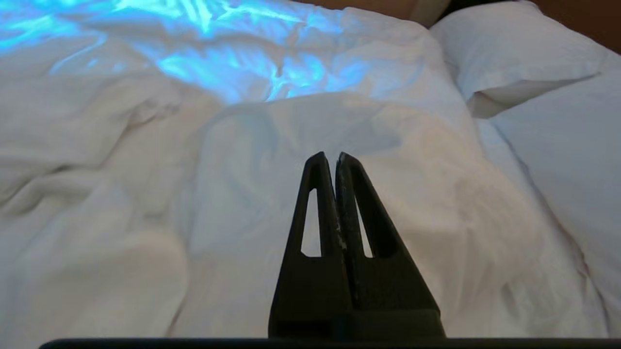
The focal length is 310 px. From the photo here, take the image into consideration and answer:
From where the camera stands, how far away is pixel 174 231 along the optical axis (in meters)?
0.38

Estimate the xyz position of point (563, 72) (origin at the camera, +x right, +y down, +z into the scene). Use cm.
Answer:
(67.3, -27.5, 82.9)

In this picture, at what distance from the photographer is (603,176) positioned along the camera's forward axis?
523mm

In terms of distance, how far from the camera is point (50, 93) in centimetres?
46.0

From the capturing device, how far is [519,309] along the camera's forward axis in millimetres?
483

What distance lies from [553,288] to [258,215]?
1.474ft

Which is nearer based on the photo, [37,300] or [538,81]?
[37,300]

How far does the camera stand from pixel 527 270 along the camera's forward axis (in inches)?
20.03

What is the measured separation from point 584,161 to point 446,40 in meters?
0.90

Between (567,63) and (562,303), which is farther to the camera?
(567,63)

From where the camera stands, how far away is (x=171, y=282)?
1.237ft

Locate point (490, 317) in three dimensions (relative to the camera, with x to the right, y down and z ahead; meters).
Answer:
(0.277, 0.220, 0.482)

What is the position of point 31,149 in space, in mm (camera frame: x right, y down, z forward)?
(-352, -33, 394)

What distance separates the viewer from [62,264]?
1.000 ft

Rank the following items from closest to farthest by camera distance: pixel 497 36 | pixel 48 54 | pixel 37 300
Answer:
pixel 37 300
pixel 48 54
pixel 497 36

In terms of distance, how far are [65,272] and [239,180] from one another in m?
0.20

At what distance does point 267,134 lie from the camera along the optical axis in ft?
1.41

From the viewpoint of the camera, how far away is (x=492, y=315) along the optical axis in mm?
486

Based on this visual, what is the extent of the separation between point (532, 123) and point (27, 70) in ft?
3.23

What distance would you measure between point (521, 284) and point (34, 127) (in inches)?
29.52

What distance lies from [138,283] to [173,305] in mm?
51

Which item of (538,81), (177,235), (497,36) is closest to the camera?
(177,235)

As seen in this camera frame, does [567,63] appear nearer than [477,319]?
No
